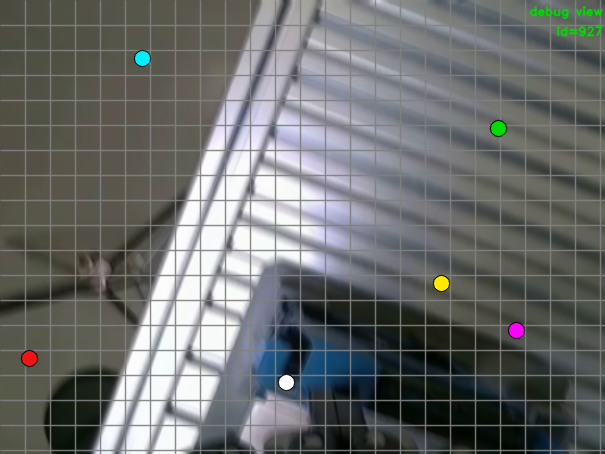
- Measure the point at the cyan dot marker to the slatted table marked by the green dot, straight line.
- 103.8 centimeters
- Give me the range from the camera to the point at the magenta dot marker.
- 34.5 centimeters
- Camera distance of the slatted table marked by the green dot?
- 34.9 centimeters
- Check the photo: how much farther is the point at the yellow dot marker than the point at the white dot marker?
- 15.1 centimeters
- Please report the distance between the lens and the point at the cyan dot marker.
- 119.7 centimeters
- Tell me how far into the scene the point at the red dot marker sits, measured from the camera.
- 114.5 centimeters
